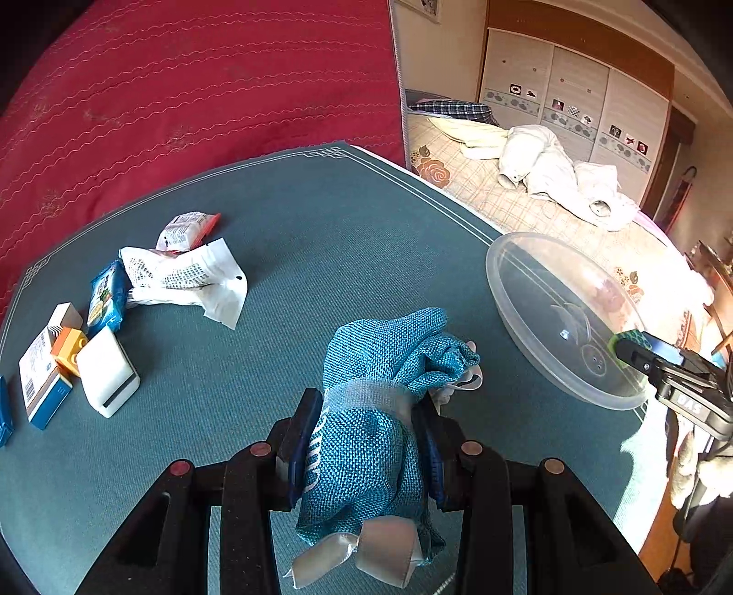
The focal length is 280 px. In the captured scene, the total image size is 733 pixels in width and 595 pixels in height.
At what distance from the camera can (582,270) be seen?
283 millimetres

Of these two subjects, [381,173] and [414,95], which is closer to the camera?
[381,173]

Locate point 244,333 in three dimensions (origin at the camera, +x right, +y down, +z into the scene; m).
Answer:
(-0.097, 0.008, 0.207)

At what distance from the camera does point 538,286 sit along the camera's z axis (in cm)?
27.6

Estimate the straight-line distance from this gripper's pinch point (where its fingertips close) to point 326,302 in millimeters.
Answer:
121

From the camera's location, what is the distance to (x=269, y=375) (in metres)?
0.19

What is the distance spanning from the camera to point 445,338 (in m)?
0.11

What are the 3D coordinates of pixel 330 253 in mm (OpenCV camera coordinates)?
(-38, -70, 279)

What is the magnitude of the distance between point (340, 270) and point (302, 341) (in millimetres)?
86

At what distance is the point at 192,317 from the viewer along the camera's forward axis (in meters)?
0.21

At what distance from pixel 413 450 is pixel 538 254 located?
317 millimetres

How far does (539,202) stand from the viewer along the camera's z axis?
0.81m

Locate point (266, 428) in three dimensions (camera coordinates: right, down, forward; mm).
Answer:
(-64, 67, 163)

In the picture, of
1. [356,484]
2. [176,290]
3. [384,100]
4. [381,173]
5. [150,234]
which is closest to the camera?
[356,484]

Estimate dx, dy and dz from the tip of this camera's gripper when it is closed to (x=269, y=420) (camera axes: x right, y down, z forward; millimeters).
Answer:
(-63, 28, 35)

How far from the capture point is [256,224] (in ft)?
1.00

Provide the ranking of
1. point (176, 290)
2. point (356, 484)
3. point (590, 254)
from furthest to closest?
point (590, 254), point (176, 290), point (356, 484)

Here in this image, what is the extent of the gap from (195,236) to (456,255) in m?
0.29

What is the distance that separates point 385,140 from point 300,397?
778 mm

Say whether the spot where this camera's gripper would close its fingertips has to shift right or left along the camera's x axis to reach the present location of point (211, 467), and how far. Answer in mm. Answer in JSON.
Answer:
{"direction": "left", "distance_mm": 49}

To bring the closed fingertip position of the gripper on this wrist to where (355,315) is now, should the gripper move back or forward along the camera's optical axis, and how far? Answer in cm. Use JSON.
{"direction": "forward", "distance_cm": 9.8}

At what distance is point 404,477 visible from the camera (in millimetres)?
76

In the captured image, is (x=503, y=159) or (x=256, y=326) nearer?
(x=256, y=326)

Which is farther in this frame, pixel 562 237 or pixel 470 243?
pixel 562 237

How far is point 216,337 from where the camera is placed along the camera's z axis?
0.20 m

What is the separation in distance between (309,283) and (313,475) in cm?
19.5

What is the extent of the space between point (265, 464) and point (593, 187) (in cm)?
118.8
